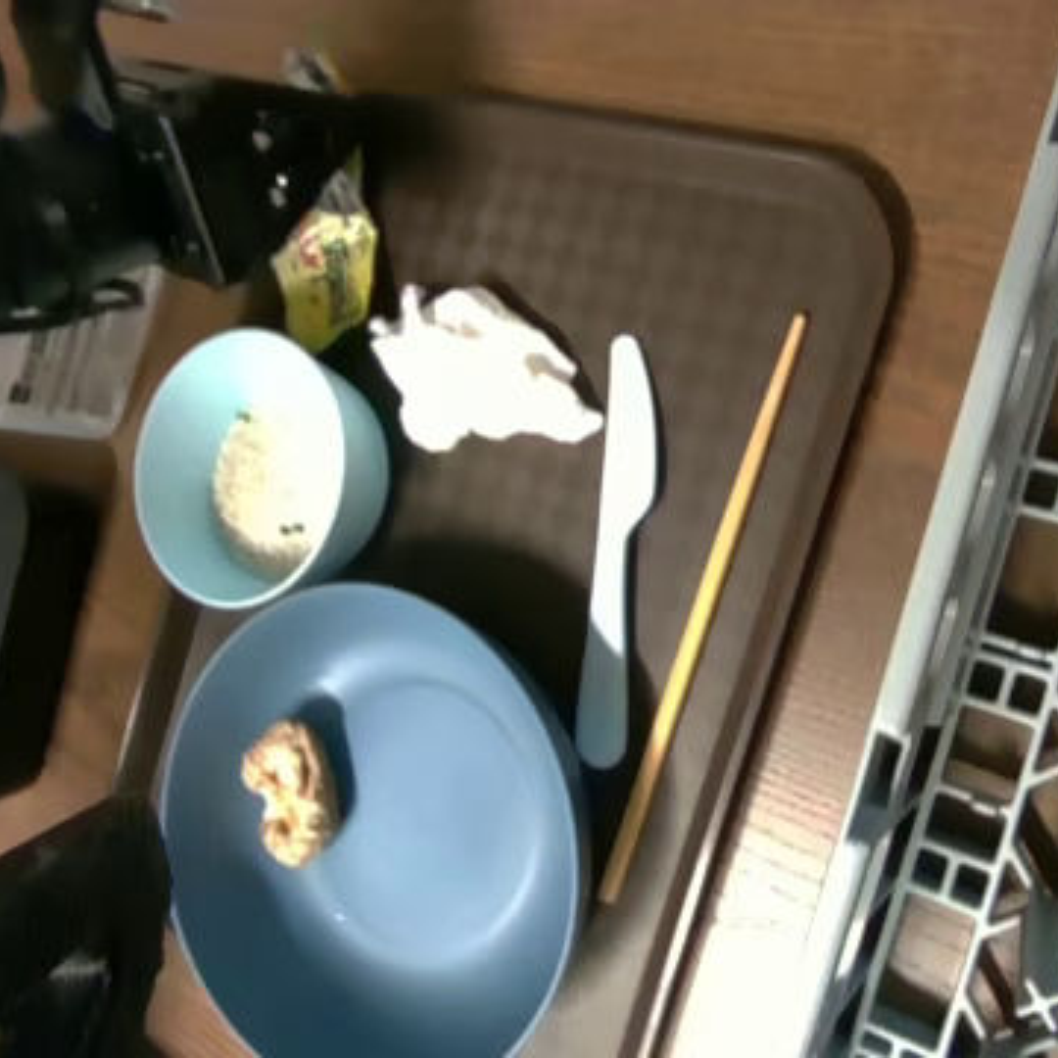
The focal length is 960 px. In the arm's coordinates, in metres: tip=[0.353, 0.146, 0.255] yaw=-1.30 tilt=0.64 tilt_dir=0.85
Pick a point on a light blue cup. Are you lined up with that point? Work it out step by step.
Light blue cup: at (248, 371)
Going straight down, the gripper lands at: (906, 718)
Error right in the picture ≈ -0.297 m
Error up in the picture ≈ 0.133 m
Picture right, in the arm's axes = (cos(yaw), sin(yaw)) = (cos(-1.30), sin(-1.30)) = (0.267, -0.964)
Picture up, in the arm's axes = (-sin(yaw), cos(yaw)) = (0.964, 0.267)
Move = error right × picture right + error up × picture up = -0.297 × (0.267, -0.964) + 0.133 × (0.964, 0.267) = (0.049, 0.322) m
New position = tip + move = (0.353, 0.146) + (0.049, 0.322) = (0.402, 0.468) m
Length of the move = √(0.049² + 0.322²) = 0.326 m
Lined up (within 0.02 m)? 0.326 ≥ 0.02, so no
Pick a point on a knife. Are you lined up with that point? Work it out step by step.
Knife: at (627, 498)
Going straight down, the gripper lands at: (906, 718)
Error right in the picture ≈ -0.121 m
Error up in the picture ≈ 0.073 m
Picture right, in the arm's axes = (cos(yaw), sin(yaw)) = (cos(-1.30), sin(-1.30)) = (0.267, -0.964)
Picture up, in the arm's axes = (-sin(yaw), cos(yaw)) = (0.964, 0.267)
Move = error right × picture right + error up × picture up = -0.121 × (0.267, -0.964) + 0.073 × (0.964, 0.267) = (0.038, 0.136) m
New position = tip + move = (0.353, 0.146) + (0.038, 0.136) = (0.391, 0.282) m
Length of the move = √(0.038² + 0.136²) = 0.141 m
Lined up (within 0.02 m)? 0.141 ≥ 0.02, so no
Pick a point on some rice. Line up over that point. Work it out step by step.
Rice: at (274, 468)
Going straight down, the gripper lands at: (906, 718)
Error right in the picture ≈ -0.295 m
Error up in the picture ≈ 0.091 m
Picture right, in the arm's axes = (cos(yaw), sin(yaw)) = (cos(-1.30), sin(-1.30)) = (0.267, -0.964)
Picture up, in the arm's axes = (-sin(yaw), cos(yaw)) = (0.964, 0.267)
Move = error right × picture right + error up × picture up = -0.295 × (0.267, -0.964) + 0.091 × (0.964, 0.267) = (0.009, 0.309) m
New position = tip + move = (0.353, 0.146) + (0.009, 0.309) = (0.362, 0.455) m
Length of the move = √(0.009² + 0.309²) = 0.309 m
Lined up before moving (within 0.02 m)? 0.309 ≥ 0.02, so no
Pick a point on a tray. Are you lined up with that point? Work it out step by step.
Tray: at (665, 233)
Going straight down, the gripper lands at: (906, 718)
Error right in the picture ≈ -0.107 m
Error up in the picture ≈ 0.180 m
Picture right, in the arm's axes = (cos(yaw), sin(yaw)) = (cos(-1.30), sin(-1.30)) = (0.267, -0.964)
Picture up, in the arm's axes = (-sin(yaw), cos(yaw)) = (0.964, 0.267)
Move = error right × picture right + error up × picture up = -0.107 × (0.267, -0.964) + 0.180 × (0.964, 0.267) = (0.145, 0.151) m
New position = tip + move = (0.353, 0.146) + (0.145, 0.151) = (0.498, 0.297) m
Length of the move = √(0.145² + 0.151²) = 0.209 m
Lined up (within 0.02 m)? 0.209 ≥ 0.02, so no
